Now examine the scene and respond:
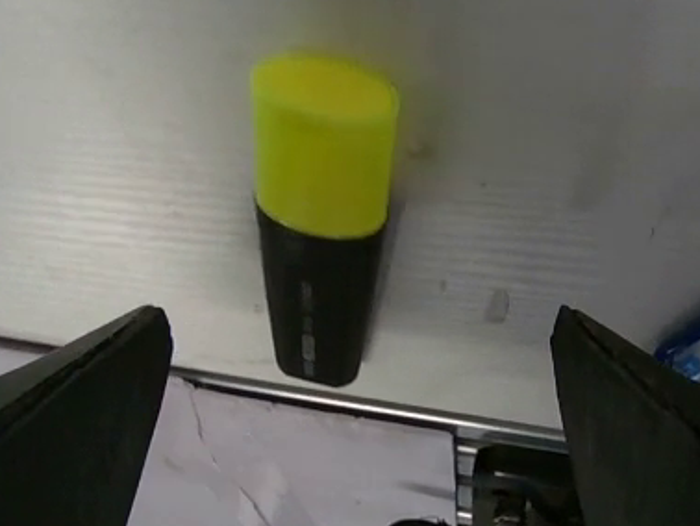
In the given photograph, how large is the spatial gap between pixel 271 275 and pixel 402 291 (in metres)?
0.03

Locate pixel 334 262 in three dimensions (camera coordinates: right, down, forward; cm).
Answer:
(-0.3, 0.0, 15.2)

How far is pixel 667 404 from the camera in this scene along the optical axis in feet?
0.30

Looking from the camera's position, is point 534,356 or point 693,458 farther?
point 534,356

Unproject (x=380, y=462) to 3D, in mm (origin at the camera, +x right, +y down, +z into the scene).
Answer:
(11, 70, 258)

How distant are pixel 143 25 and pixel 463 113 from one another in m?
0.06

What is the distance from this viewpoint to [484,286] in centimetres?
16.9

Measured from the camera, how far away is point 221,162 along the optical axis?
15.9 centimetres

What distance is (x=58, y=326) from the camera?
0.24 m

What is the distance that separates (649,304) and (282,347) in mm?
92

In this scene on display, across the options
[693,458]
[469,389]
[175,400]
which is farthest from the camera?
[175,400]

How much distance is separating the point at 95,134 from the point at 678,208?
0.12 meters

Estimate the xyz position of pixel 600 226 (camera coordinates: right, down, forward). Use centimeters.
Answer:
(5.1, -0.7, 14.4)

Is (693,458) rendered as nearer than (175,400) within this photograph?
Yes

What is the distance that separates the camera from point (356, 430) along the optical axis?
9.56 inches

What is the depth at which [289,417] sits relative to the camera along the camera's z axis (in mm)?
248

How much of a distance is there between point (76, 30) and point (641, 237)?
0.12 metres

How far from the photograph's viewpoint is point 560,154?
0.436 feet

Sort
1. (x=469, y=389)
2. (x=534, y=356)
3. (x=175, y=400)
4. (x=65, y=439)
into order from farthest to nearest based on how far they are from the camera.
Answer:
(x=175, y=400) > (x=469, y=389) > (x=534, y=356) > (x=65, y=439)

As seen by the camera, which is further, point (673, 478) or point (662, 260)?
point (662, 260)

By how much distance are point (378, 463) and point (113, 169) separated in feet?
0.47

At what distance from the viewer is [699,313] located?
6.18 inches

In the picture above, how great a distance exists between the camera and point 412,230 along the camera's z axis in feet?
0.53
